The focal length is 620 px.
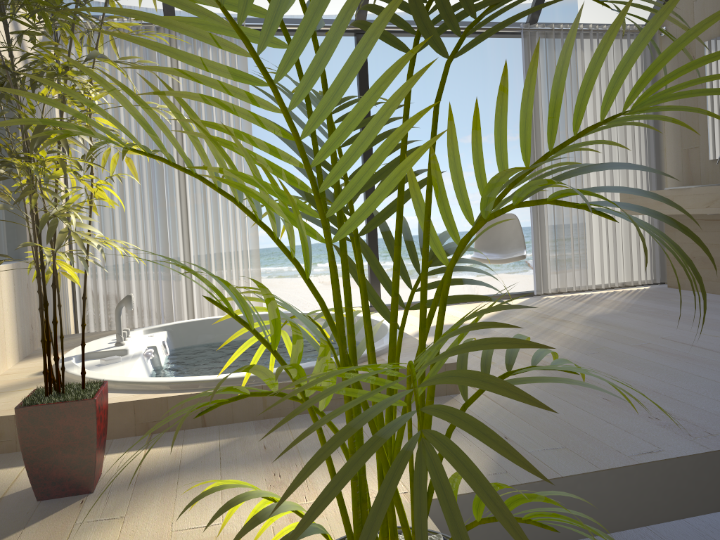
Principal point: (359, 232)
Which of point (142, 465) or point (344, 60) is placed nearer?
point (142, 465)

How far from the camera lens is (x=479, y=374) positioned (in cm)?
52

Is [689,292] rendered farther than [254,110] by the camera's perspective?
No

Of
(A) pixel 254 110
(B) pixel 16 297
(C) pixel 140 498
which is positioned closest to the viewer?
(C) pixel 140 498

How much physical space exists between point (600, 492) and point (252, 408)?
1185 mm

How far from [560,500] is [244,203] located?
3.06m

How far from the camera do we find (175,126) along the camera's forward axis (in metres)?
4.20

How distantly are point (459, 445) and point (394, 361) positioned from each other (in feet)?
3.79

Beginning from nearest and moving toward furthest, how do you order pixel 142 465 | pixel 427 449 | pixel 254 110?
1. pixel 427 449
2. pixel 142 465
3. pixel 254 110

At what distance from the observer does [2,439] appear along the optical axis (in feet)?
6.74

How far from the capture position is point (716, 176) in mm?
4596

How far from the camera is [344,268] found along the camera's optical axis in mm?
813

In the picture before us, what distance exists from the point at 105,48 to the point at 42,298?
275 cm

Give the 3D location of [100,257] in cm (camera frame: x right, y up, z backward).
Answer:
(-171, -17, -410)

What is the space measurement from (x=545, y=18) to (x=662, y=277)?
11320mm

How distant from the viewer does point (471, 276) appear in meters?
15.1

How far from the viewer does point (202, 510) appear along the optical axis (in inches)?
61.7

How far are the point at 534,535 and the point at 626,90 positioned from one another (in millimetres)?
4210

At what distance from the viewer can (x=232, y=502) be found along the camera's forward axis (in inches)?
29.6

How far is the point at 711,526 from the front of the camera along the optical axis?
1.67 meters

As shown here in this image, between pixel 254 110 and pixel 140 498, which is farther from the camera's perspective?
pixel 254 110

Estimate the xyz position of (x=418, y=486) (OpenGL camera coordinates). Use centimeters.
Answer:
(5, -20, -49)

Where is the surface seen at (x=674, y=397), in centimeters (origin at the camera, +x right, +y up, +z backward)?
(113, -59, -223)
